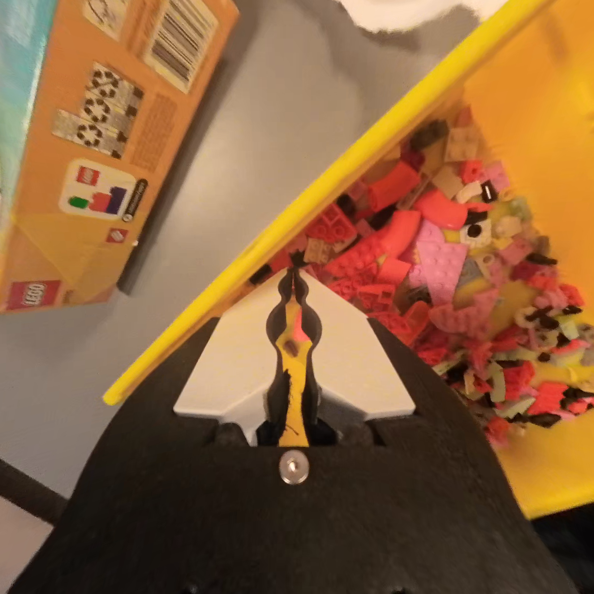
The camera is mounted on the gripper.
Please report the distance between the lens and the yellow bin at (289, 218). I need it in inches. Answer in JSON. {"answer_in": 2.6}
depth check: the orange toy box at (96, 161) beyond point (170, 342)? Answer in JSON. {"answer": true}
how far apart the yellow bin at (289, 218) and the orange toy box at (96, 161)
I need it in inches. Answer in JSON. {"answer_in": 4.5}
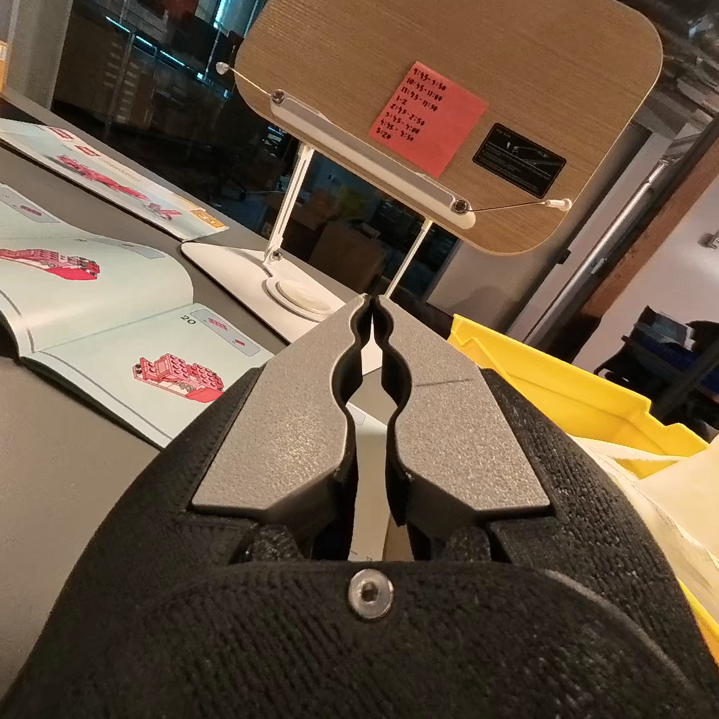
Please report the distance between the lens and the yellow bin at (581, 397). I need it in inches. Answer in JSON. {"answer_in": 12.1}
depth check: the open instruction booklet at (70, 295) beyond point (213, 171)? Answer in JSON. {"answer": false}
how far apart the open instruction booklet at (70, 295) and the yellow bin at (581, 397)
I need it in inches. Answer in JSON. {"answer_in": 14.2}
